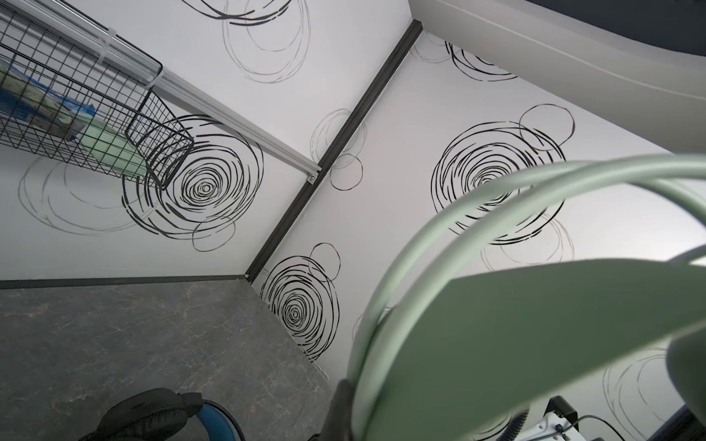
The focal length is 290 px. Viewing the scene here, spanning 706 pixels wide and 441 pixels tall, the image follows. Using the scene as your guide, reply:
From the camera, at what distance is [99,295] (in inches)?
22.82

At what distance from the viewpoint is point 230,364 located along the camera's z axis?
639mm

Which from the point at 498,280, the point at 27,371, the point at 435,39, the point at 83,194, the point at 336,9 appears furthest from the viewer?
the point at 435,39

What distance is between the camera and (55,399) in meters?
0.407

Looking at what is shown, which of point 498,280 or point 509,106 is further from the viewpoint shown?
point 509,106

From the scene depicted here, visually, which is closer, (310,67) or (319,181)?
(310,67)

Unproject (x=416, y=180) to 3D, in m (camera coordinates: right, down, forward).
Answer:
(0.187, -0.109, 0.834)

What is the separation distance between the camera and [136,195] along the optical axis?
23.86 inches

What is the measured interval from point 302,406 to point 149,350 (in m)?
0.347

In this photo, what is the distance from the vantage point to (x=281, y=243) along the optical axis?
3.292 feet

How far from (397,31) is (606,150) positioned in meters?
0.628

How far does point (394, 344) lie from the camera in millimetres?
67

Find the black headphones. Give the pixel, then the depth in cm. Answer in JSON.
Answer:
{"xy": [132, 433], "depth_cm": 35.7}

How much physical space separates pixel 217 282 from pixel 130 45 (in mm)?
587

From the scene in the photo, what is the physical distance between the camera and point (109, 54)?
423mm

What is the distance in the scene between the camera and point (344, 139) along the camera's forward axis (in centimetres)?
93.9

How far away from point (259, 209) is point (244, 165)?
6.54 inches

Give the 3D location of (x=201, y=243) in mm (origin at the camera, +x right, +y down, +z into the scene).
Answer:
(-414, 60, 795)
